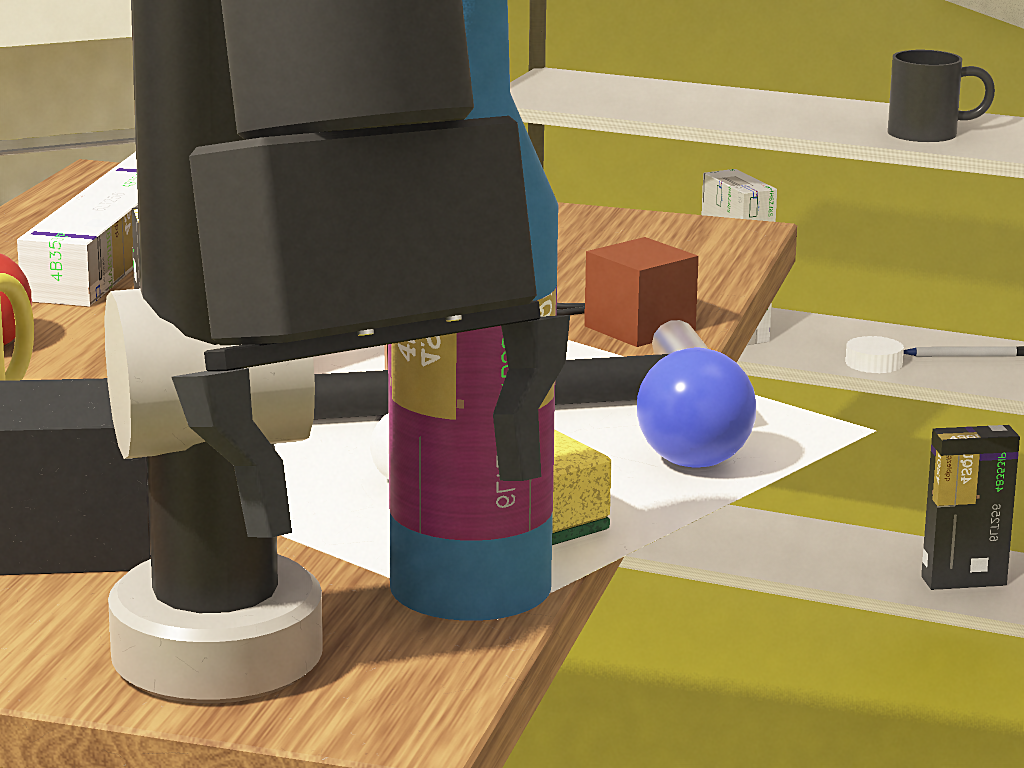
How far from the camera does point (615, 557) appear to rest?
47.70 inches

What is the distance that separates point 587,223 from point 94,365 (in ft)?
1.36

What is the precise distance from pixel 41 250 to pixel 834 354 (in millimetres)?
1328

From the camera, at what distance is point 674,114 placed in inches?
105.04

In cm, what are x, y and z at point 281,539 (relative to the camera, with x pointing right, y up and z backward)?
(-11.3, -7.6, -122.8)

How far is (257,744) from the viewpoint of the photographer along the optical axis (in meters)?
1.03

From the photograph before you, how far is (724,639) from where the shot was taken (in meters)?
2.65

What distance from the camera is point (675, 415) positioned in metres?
1.28

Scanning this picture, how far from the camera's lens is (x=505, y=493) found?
44.34 inches

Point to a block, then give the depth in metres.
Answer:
(639,289), 1.482 metres

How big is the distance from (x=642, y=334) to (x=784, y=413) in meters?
0.13

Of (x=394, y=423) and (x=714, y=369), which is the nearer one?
(x=394, y=423)

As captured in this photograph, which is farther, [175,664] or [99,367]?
[99,367]

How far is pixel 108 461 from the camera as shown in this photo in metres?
1.17

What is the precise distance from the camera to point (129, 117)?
2.72m

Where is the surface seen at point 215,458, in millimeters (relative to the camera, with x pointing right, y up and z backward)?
(-124, -31, -1046)

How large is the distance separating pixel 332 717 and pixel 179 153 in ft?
0.81

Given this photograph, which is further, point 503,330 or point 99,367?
point 99,367
